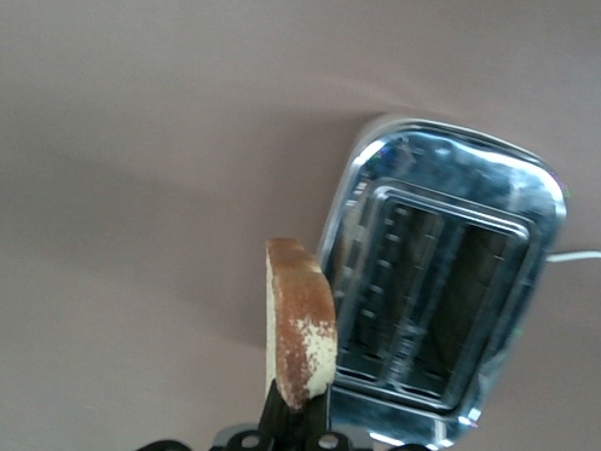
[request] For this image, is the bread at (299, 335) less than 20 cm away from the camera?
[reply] yes
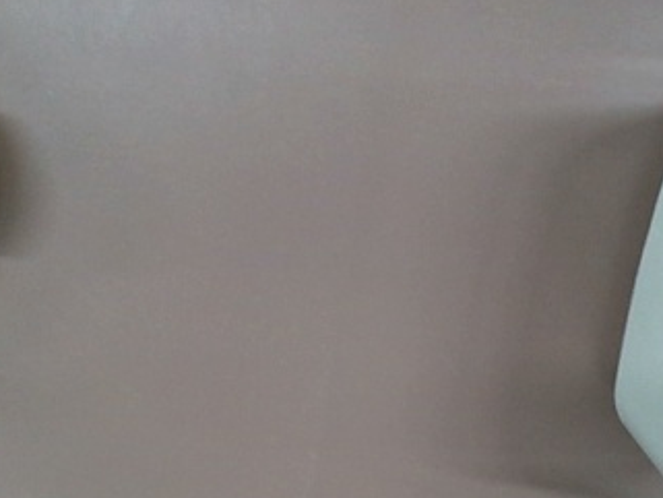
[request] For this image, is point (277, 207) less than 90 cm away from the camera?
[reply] yes
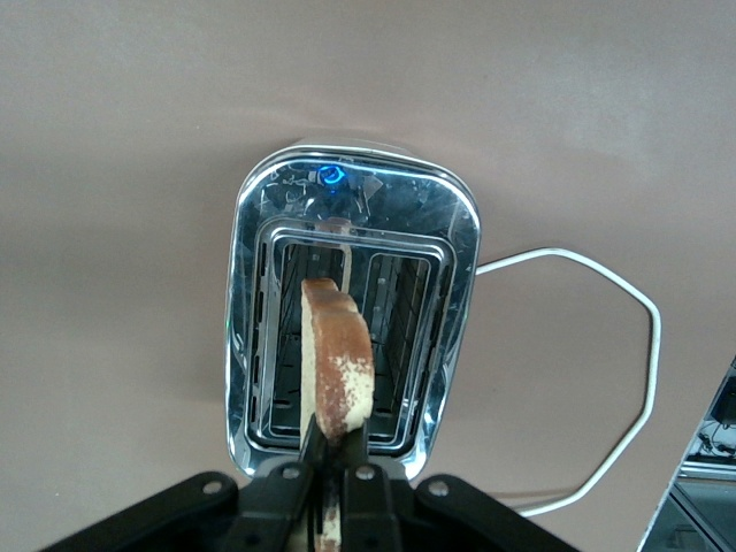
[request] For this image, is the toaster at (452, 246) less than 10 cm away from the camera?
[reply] no
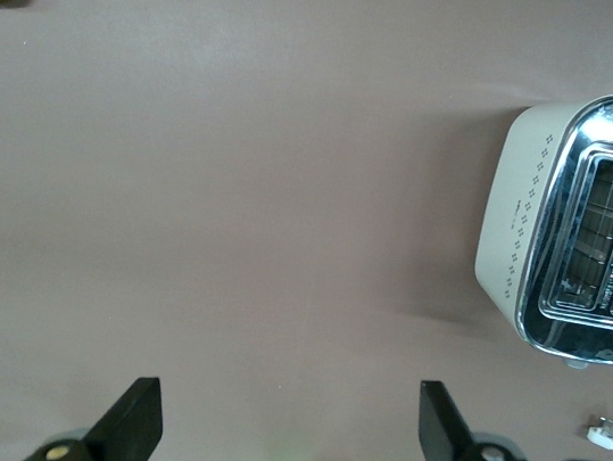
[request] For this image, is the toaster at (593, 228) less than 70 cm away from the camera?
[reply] yes
